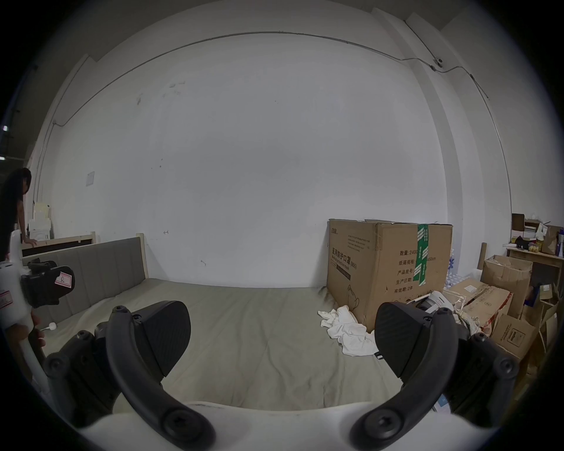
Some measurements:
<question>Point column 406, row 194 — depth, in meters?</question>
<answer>1.200 m</answer>
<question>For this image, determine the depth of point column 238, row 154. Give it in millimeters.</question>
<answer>1124 mm</answer>
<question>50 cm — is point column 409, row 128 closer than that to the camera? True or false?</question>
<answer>false</answer>
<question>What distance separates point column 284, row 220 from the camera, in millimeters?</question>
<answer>1163 mm</answer>
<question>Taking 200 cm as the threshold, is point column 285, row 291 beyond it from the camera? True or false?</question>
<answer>false</answer>
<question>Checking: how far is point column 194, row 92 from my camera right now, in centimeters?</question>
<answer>107.2 cm</answer>
